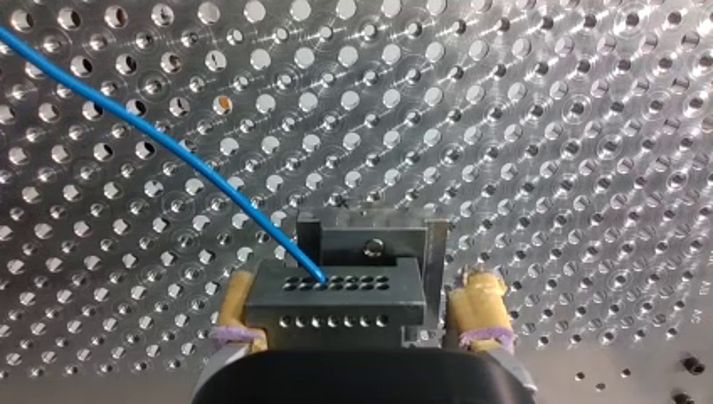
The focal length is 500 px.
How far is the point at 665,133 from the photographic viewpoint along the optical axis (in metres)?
0.268

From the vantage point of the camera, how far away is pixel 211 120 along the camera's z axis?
25.1cm

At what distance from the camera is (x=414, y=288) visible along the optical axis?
139mm

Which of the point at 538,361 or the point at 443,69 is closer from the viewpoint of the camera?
the point at 443,69

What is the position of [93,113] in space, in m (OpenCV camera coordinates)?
(-0.127, -0.049, 0.244)

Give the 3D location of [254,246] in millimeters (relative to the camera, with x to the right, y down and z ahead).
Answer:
(-57, 17, 279)

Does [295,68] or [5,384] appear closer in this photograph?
[295,68]

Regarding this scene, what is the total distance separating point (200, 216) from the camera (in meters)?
0.270

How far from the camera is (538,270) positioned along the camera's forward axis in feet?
0.974

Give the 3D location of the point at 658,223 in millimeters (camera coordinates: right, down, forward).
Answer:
(170, 4, 288)

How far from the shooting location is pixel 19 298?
0.905 ft

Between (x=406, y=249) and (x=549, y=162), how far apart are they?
5.77 inches

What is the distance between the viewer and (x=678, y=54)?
25.1cm

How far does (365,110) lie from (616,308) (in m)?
0.198

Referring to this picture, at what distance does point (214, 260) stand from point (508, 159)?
168 millimetres

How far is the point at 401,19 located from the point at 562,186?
0.125 m

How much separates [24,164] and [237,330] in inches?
7.12

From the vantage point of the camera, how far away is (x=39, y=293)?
0.901 feet

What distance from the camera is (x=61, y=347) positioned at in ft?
0.945

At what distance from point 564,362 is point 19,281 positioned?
1.061 ft
